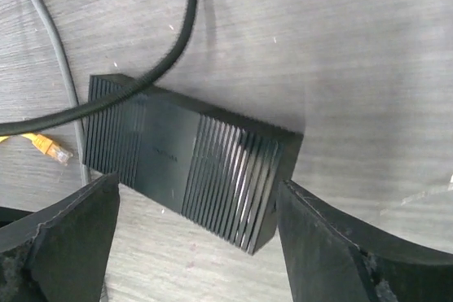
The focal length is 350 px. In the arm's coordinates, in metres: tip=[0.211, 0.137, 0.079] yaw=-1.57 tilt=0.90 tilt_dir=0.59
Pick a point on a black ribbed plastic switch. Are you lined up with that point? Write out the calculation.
Black ribbed plastic switch: pixel (202, 158)
Going straight down, the gripper lands at: (241, 166)
Error right in the image ≈ -0.024 m
Error up in the image ≈ 0.001 m
Image right, in the arm's axes = (cos(yaw), sin(yaw)) = (cos(-1.57), sin(-1.57)) = (0.001, -1.000)
Image up, in the arm's axes = (-sin(yaw), cos(yaw)) = (1.000, 0.001)
Move = error right * image right + error up * image up = -0.024 * (0.001, -1.000) + 0.001 * (1.000, 0.001) = (0.001, 0.024) m
Goal = tip + move = (0.211, 0.137) + (0.001, 0.024) = (0.212, 0.161) m
Distance to move = sqrt(0.001^2 + 0.024^2) = 0.024 m
Lined up (within 0.02 m)? 0.024 >= 0.02, so no
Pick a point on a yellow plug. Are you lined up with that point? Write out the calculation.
Yellow plug: pixel (48, 147)
Going straight down, the gripper lands at: (241, 166)
Error right in the image ≈ -0.193 m
Error up in the image ≈ -0.014 m, after correcting for the viewing angle (in raw pixels, the point is above the landing spot)
Image right, in the arm's axes = (cos(yaw), sin(yaw)) = (cos(-1.57), sin(-1.57)) = (0.001, -1.000)
Image up, in the arm's axes = (-sin(yaw), cos(yaw)) = (1.000, 0.001)
Move = error right * image right + error up * image up = -0.193 * (0.001, -1.000) + (-0.014) * (1.000, 0.001) = (-0.014, 0.193) m
Goal = tip + move = (0.211, 0.137) + (-0.014, 0.193) = (0.197, 0.330) m
Distance to move = sqrt((-0.014)^2 + 0.193^2) = 0.194 m
Lined up (within 0.02 m)? 0.194 >= 0.02, so no
